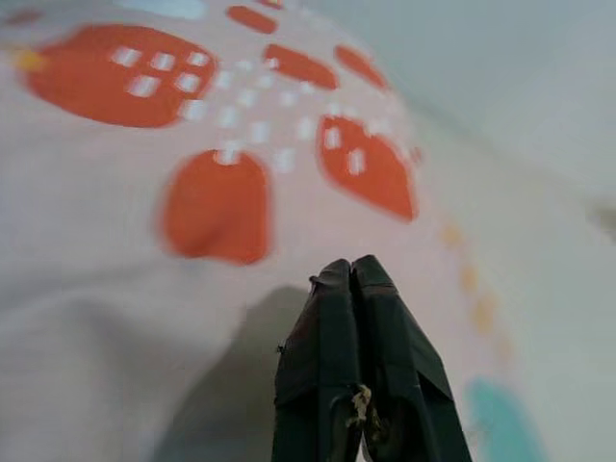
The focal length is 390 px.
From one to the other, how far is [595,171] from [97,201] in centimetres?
109.1

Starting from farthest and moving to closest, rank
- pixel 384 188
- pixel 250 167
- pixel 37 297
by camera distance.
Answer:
pixel 384 188 > pixel 250 167 > pixel 37 297

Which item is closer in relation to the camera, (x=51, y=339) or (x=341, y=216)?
(x=51, y=339)

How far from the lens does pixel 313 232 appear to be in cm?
13.8

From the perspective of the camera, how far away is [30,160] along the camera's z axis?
0.107 m

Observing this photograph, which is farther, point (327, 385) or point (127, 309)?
point (127, 309)

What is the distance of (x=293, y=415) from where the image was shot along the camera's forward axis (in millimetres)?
64

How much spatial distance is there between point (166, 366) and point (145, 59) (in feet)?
0.422

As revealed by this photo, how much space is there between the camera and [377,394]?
0.067m

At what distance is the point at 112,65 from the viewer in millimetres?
150

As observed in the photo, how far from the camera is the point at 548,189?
0.869 meters

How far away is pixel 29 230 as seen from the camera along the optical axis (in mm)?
95

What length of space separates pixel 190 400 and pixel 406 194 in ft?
0.455

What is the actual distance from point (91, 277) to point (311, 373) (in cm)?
6.0

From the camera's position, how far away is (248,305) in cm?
10.8

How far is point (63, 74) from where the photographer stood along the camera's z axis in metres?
0.136

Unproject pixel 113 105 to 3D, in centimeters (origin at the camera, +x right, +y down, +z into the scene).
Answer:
(-6.7, -4.1, 13.4)

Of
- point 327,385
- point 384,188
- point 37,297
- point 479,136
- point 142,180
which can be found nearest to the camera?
point 327,385

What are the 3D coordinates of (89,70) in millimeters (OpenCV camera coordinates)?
(-80, -56, 143)

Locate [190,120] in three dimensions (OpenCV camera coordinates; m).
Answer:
(-0.044, -0.038, 0.146)

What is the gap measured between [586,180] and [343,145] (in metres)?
0.980

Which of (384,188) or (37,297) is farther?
(384,188)

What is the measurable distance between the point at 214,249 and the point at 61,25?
12.7 centimetres
